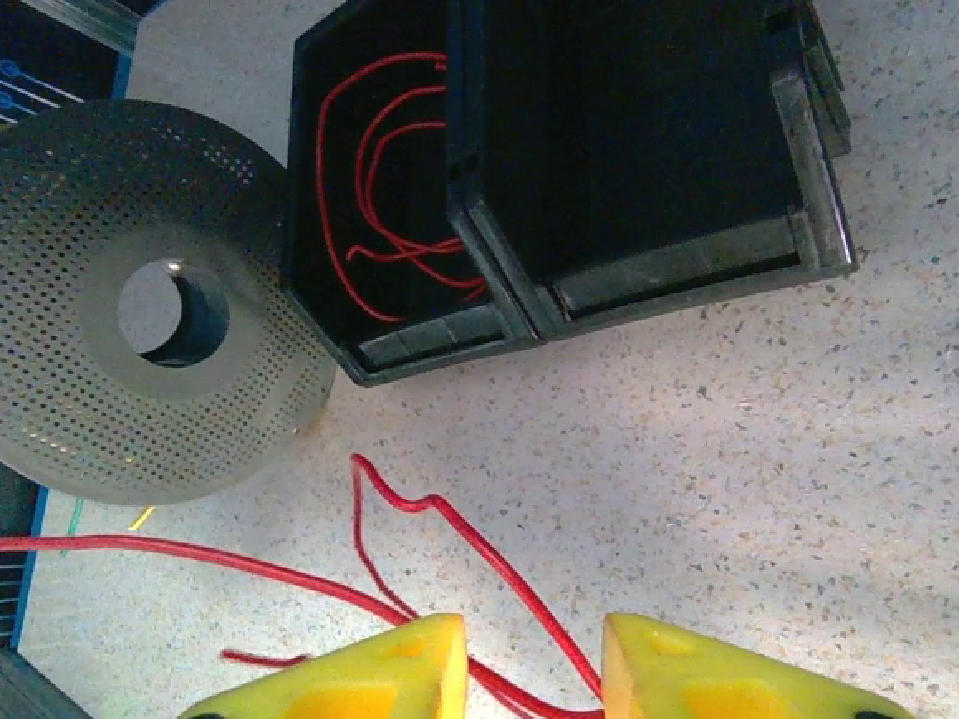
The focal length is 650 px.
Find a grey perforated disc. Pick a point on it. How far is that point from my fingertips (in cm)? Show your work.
Where the fingertips would meet: at (533, 645), depth ≈ 9.3 cm
Grey perforated disc: at (111, 189), depth ≈ 29.5 cm
Ahead = object depth - fingertip depth = 29.5 - 9.3 = 20.2 cm
Right of the fingertips ≈ -19.1 cm
Down from the fingertips ≈ -13.3 cm
Total distance = √(ahead² + right² + down²) = √(20.2² + (-19.1)² + (-13.3)²) = 30.8 cm
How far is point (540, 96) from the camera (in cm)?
27.8
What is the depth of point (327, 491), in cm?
39.2
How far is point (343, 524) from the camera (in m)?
0.379
